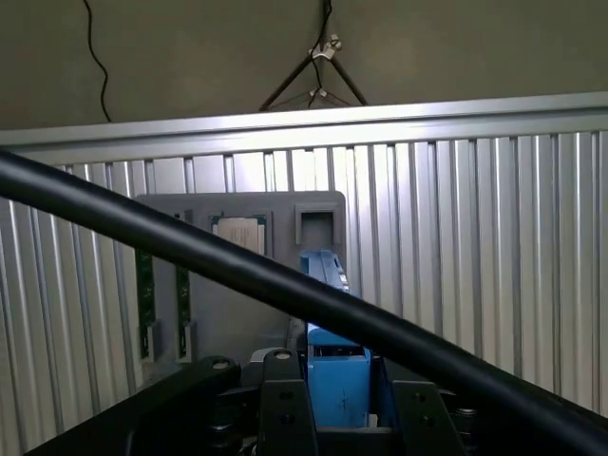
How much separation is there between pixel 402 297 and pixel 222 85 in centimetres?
100.1

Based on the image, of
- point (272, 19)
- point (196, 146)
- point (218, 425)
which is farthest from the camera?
point (272, 19)

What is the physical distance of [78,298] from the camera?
0.38 meters

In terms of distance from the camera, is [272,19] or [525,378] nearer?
[525,378]

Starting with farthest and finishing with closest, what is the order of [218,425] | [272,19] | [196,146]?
[272,19]
[196,146]
[218,425]

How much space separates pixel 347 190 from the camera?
1.203ft

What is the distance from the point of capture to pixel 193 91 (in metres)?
1.16

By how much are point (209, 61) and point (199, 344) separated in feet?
3.38

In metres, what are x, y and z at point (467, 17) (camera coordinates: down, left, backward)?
(-0.677, -0.518, -1.167)

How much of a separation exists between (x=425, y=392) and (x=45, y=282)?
409 millimetres

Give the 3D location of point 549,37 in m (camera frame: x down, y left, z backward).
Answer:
(-0.615, -0.777, -1.168)

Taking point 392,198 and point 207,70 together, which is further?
point 207,70

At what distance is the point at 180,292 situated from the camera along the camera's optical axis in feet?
1.17

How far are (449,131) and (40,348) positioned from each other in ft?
1.54

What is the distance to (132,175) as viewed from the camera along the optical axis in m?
0.37

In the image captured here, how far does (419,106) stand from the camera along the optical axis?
36.4 cm

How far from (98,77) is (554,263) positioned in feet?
4.26

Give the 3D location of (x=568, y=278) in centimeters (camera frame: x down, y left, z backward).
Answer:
(4.7, -26.7, -37.3)

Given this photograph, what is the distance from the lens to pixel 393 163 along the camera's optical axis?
36.6cm

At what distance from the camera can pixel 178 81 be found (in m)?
1.16

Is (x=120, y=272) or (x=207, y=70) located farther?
(x=207, y=70)

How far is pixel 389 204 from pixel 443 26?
1.07 m

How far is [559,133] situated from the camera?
1.200 feet
